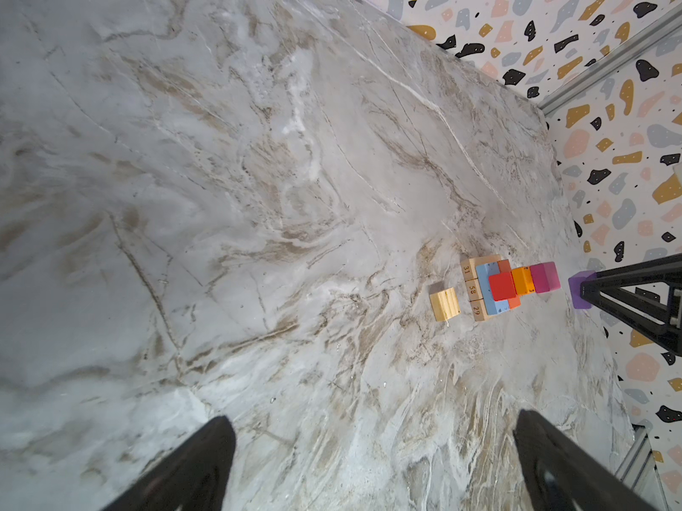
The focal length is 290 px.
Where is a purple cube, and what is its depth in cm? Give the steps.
Position in the image: (574, 281)
Edges: (578, 309), (582, 271)
Span in pixels = sqrt((582 - 578)^2 + (309 - 271)^2) = 38 px
Real span ≈ 3.5 cm
Distance = focal length * real span / span in pixels = 290 * 3.5 / 38 = 26.7 cm
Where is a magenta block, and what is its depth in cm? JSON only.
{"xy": [544, 277], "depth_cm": 31.9}
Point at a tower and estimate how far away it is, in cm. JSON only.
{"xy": [499, 288], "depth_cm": 34.8}
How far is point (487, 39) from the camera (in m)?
0.524
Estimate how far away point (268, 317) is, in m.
0.226
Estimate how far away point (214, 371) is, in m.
0.198
